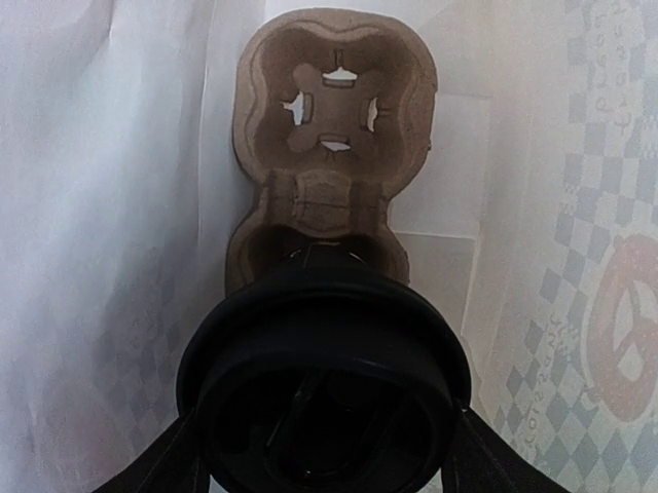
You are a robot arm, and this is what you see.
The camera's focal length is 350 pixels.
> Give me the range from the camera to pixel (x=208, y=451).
From the lens, pixel (x=208, y=451) is about 3.1 inches away.
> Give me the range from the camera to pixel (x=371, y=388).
From the lens, pixel (x=371, y=388) is about 3.2 inches away.
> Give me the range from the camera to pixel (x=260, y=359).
From the lens, pixel (x=260, y=359) is about 2.9 inches away.
